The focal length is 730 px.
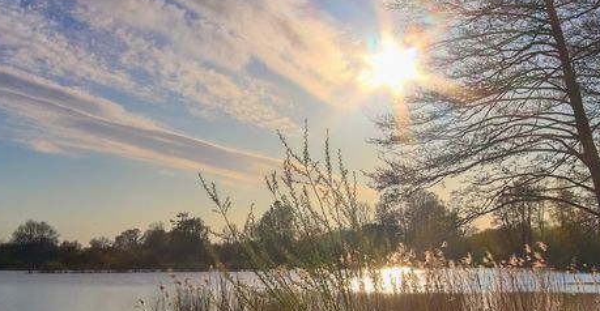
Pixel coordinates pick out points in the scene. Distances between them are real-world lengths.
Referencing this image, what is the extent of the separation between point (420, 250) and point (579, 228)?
3.48 metres

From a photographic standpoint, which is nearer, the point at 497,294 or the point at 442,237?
the point at 497,294

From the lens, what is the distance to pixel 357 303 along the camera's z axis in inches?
232

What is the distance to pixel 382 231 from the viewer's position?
267 inches

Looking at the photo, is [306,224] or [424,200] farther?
[424,200]

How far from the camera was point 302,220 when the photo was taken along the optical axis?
5635 mm

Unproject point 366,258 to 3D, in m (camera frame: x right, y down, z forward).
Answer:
(0.52, 0.80, 5.74)

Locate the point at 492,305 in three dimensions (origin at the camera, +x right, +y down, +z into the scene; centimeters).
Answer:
(263, 204, 1008)

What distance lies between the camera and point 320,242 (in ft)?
18.7

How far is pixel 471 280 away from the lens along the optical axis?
10.5 meters

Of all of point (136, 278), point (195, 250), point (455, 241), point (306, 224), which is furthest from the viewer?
point (136, 278)

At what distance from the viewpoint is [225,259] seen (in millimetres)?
7984

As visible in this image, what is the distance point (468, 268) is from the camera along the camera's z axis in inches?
442

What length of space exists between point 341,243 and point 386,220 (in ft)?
8.24

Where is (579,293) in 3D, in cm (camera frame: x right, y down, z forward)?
(459, 226, 1213)

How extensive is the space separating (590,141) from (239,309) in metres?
7.30

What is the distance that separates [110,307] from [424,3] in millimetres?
20354

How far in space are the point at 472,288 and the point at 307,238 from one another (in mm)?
5330

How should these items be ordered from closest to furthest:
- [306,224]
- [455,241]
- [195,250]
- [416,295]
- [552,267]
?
[306,224] < [416,295] < [552,267] < [455,241] < [195,250]

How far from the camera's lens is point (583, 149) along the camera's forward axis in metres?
12.5

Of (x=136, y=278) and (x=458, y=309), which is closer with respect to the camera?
(x=458, y=309)

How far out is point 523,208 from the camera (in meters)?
13.8

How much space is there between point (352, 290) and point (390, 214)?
4.19m
